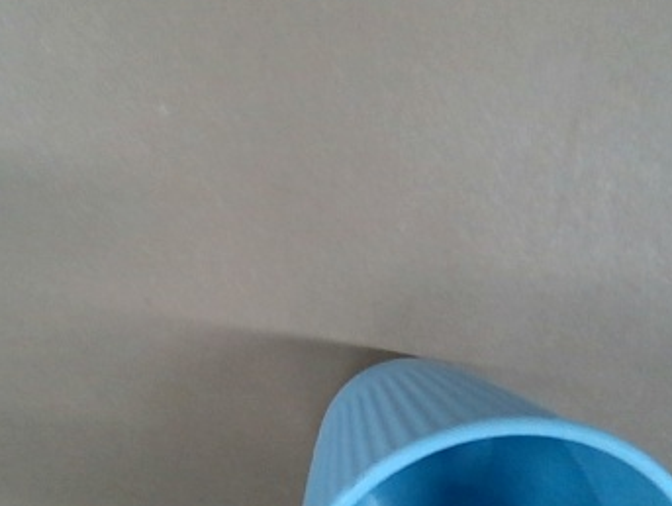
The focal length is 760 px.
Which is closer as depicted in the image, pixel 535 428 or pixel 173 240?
pixel 535 428

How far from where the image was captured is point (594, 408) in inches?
9.31

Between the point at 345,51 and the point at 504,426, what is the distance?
0.133 metres

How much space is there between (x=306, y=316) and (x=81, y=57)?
0.318 ft

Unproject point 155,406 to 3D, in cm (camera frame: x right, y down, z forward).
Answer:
(-5.4, 4.7, 22.7)

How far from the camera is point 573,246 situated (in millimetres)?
232

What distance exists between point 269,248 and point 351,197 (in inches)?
1.12

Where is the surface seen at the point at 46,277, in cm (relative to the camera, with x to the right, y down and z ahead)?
(-8.4, 0.7, 22.2)

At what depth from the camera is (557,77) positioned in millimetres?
228

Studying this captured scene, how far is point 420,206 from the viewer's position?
8.99 inches

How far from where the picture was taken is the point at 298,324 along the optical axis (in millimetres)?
228

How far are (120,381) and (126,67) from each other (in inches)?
3.57

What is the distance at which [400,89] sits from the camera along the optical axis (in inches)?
8.88

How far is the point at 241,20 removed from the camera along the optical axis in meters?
0.221

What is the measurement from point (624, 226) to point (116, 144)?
6.02 inches

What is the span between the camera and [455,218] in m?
0.229

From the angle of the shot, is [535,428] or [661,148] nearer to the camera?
[535,428]

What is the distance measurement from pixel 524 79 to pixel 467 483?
0.405 feet

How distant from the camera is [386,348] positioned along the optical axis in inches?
9.08

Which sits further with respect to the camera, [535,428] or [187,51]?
[187,51]

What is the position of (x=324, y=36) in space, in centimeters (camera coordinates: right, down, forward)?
(-0.3, -6.1, 22.3)
